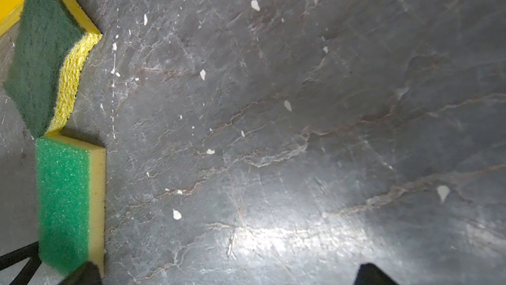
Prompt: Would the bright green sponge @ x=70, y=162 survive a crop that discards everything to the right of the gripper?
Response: yes

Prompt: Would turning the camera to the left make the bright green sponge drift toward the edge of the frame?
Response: no

